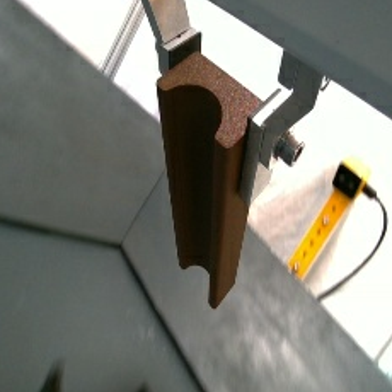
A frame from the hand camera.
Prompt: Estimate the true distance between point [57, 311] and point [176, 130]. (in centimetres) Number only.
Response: 21.3

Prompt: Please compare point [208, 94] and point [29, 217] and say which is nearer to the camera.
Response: point [208, 94]

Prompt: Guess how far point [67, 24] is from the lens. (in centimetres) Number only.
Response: 79.8

